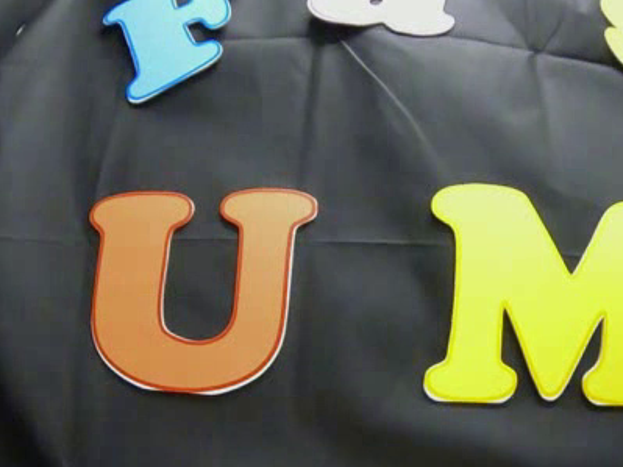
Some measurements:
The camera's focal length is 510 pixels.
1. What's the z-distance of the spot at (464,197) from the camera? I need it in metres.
0.615 m
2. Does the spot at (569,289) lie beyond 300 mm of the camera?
yes
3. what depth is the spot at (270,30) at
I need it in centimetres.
78.9 cm
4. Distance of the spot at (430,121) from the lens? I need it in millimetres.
682 mm
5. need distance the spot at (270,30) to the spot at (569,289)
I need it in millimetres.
648 mm
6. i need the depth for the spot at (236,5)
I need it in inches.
32.2 in
